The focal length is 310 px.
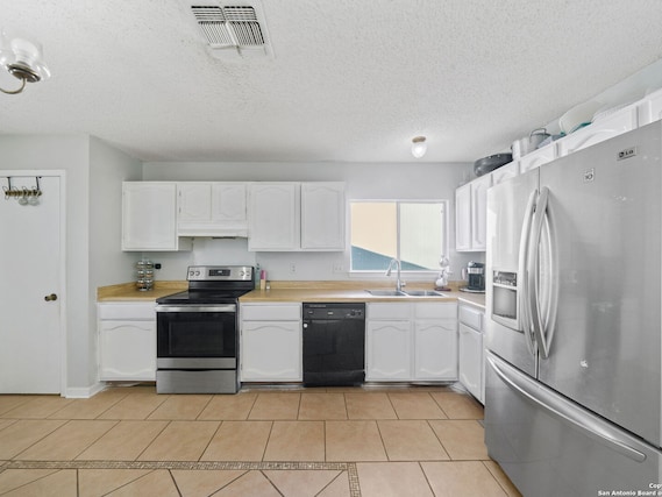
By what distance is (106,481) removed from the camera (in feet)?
5.85

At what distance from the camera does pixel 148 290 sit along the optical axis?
3.44m

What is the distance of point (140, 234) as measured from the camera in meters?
3.31

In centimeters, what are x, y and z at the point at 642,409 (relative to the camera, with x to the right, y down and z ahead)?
(101, 52, 103)

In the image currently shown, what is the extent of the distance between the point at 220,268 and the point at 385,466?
2.50 m

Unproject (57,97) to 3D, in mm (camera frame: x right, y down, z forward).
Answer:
(-1909, -1054, 2147)

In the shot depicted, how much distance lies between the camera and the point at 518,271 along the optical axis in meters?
1.55

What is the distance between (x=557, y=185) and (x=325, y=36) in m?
1.29

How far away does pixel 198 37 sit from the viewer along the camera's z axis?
61.4 inches

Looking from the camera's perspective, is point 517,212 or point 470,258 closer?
point 517,212

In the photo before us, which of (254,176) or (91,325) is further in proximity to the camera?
(254,176)

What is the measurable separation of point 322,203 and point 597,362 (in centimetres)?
263

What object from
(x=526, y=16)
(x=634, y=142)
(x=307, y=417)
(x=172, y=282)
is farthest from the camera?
(x=172, y=282)

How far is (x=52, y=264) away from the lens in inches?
111

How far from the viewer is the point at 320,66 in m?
1.80

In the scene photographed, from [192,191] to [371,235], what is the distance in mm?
2072

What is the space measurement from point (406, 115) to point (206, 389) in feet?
9.68

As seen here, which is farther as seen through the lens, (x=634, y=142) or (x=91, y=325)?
(x=91, y=325)

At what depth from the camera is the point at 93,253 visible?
2.89 meters

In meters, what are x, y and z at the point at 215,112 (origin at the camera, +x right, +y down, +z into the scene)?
(-0.89, -1.05, 2.39)

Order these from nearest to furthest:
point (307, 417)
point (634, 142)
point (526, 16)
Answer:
point (634, 142) → point (526, 16) → point (307, 417)

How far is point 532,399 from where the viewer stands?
1.48 meters

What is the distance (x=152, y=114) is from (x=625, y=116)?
120 inches
